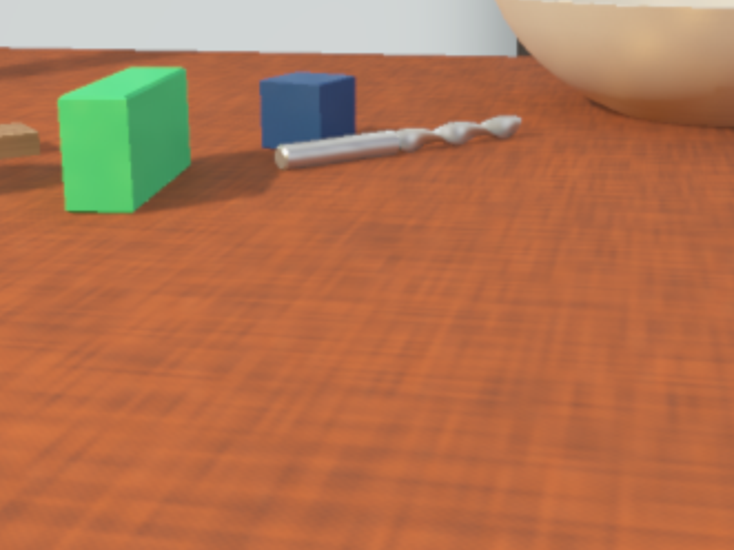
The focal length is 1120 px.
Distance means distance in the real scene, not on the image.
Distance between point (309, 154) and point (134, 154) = 0.056 m
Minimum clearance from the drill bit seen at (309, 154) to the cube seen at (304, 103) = 0.009 m
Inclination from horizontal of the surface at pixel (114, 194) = 90°
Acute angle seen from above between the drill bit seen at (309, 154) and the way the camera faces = 57°
